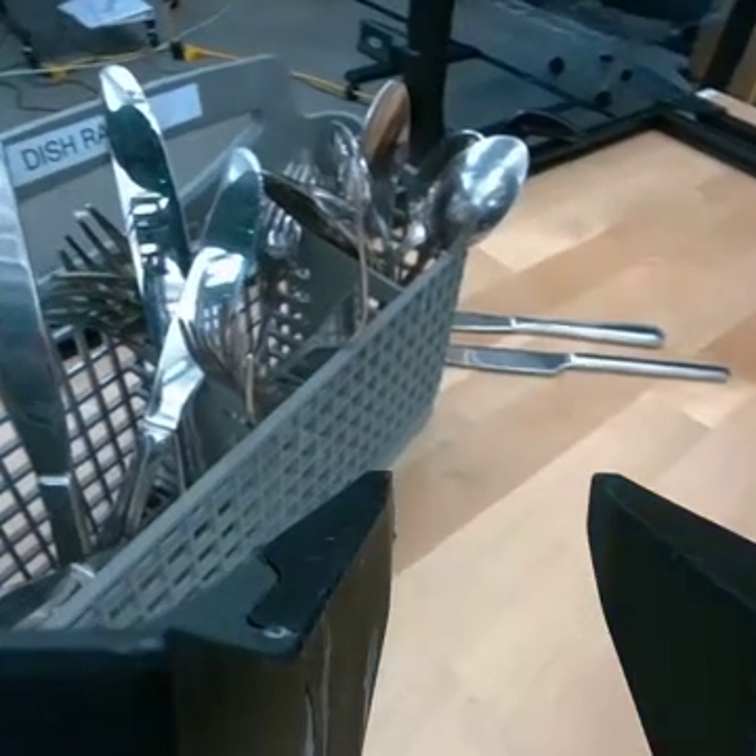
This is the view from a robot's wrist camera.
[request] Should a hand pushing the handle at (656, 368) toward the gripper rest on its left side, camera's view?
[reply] no
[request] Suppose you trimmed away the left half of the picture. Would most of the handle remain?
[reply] yes
